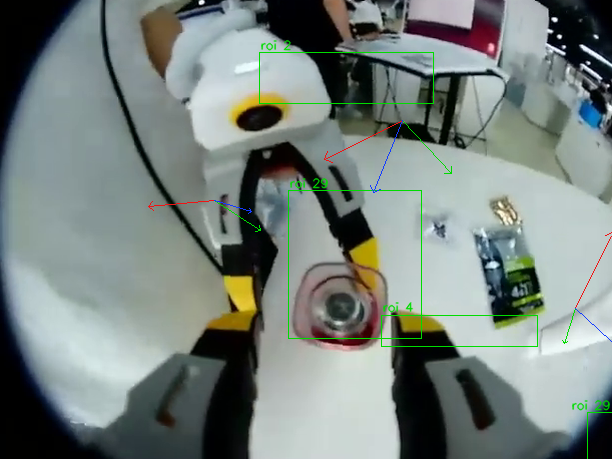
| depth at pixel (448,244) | 0.244 m |
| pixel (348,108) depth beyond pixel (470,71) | 1.643 m |
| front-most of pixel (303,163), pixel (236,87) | pixel (236,87) |
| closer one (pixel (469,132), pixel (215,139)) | pixel (215,139) |
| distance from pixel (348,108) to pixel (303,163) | 2.128 m |
